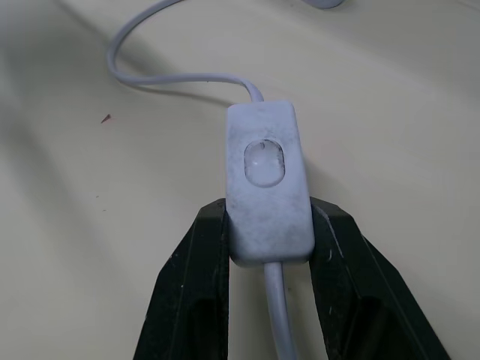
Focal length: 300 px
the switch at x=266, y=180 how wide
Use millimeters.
12 millimetres.
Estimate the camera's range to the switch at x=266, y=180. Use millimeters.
87 millimetres.
